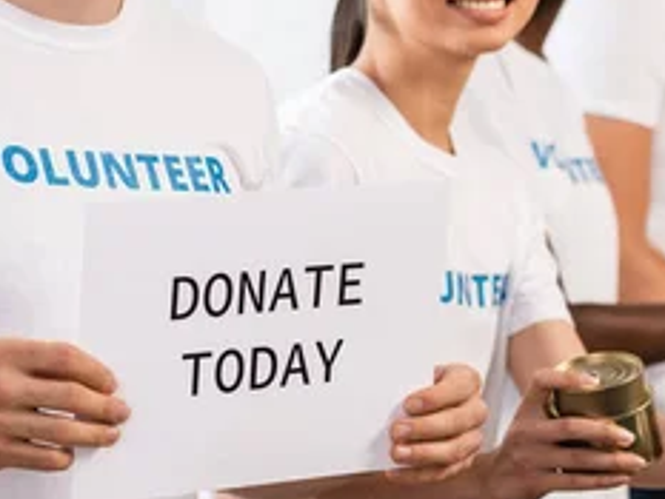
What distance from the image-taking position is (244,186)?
5.40 feet

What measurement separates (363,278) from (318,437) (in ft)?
0.38

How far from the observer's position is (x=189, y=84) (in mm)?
1630

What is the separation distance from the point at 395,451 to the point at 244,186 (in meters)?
0.31

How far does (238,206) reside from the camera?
1.31 metres

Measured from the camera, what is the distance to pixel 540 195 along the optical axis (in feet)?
7.93

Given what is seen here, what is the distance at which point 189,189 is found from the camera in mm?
1572

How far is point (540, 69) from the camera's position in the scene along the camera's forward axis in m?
2.60

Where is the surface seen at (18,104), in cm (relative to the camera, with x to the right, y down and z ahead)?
(-23, -11, 150)

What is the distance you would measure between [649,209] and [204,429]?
2.19m

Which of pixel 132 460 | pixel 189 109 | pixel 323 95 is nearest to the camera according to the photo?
pixel 132 460

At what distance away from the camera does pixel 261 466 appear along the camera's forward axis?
1.38m

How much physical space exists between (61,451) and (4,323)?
0.76 ft

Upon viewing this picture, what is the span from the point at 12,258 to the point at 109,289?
8.6 inches

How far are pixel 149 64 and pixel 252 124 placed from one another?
0.37ft

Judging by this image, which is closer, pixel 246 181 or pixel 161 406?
pixel 161 406

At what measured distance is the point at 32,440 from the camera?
124 cm

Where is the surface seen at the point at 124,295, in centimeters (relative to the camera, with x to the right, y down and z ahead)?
(-13, 3, 128)

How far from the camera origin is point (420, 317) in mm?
1425

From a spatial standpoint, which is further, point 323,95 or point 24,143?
point 323,95

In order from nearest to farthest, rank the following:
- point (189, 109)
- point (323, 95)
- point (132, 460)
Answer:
1. point (132, 460)
2. point (189, 109)
3. point (323, 95)

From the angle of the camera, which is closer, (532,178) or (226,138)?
(226,138)

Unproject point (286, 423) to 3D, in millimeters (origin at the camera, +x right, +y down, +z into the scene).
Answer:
(-31, 118, 1384)
